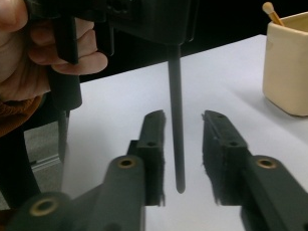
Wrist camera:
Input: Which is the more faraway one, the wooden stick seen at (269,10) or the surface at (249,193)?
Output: The wooden stick seen at (269,10), it's more distant.
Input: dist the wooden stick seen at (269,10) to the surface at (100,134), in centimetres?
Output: Just about 28.2 centimetres.
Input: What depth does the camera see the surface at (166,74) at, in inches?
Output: Somewhere near 18.4 inches.
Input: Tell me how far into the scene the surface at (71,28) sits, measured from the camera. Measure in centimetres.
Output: Its depth is about 12.0 centimetres.
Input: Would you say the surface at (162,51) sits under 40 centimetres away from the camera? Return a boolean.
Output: False
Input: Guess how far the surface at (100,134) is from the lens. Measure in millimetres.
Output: The depth is 333 millimetres.
